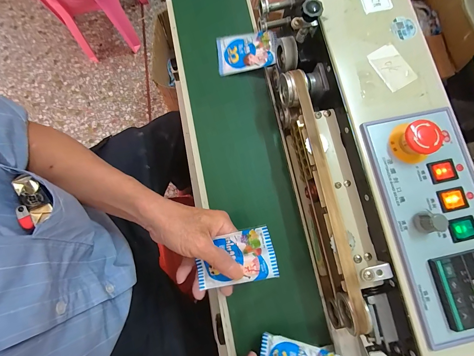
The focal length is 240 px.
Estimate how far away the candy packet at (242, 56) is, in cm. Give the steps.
Opposite edges: (218, 57), (275, 48)
Actual span ≈ 9.9 cm
Span in pixels = √((275 - 218)² + (57 - 48)²) = 58 px
Distance from the camera = focal length · actual span / span in pixels = 240 · 9.9 / 58 = 41.0 cm
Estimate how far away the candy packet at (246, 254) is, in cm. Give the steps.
Opposite edges: (196, 264), (274, 250)
Actual span ≈ 10.2 cm
Span in pixels = √((274 - 196)² + (264 - 250)²) = 79 px
Distance from the camera = focal length · actual span / span in pixels = 240 · 10.2 / 79 = 31.0 cm
